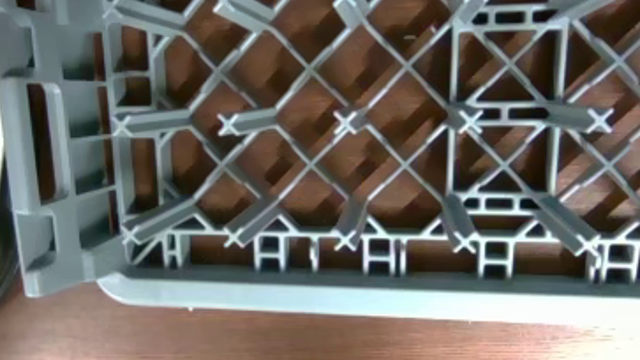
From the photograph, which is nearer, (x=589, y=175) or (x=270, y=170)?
(x=589, y=175)

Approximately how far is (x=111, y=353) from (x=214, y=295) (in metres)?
0.11

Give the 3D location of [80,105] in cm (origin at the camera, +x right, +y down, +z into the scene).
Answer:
(-13.8, -4.3, 32.8)

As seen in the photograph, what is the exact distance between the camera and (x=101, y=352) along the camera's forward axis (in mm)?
401

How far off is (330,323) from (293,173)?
102mm

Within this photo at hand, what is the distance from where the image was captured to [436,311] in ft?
1.09

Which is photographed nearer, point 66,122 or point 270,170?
point 66,122

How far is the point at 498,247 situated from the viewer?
0.34 m

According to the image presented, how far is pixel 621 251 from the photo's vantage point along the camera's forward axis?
1.080 ft

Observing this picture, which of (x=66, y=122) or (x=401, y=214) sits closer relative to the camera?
(x=66, y=122)

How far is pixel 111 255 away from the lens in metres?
0.35

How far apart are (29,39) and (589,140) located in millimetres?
304

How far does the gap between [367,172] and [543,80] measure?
11.1cm

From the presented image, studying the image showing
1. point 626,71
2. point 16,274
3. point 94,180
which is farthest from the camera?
point 16,274

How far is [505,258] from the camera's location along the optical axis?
336 millimetres

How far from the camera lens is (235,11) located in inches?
10.50

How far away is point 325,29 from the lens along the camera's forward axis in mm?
345

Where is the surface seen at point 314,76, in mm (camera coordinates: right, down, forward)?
(-3, -59, 336)

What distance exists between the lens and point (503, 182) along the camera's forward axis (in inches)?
13.26

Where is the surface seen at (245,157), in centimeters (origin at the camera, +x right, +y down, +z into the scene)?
(-4.7, -1.3, 36.2)

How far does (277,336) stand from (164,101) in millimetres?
169

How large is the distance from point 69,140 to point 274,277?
14.2cm

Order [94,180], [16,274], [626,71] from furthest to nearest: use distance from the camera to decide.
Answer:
[16,274] → [94,180] → [626,71]
